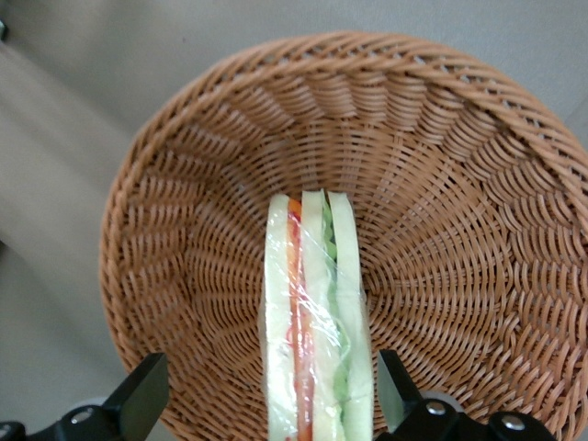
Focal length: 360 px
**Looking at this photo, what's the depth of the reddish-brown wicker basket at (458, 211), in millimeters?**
Roughly 221 millimeters

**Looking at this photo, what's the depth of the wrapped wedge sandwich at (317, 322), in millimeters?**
Roughly 173 millimeters

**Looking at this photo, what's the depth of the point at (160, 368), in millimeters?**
Roughly 135 millimeters

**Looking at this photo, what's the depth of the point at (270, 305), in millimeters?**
Roughly 182 millimeters

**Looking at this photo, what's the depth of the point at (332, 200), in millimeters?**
Roughly 209 millimeters

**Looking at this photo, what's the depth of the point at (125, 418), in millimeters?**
Roughly 105 millimeters

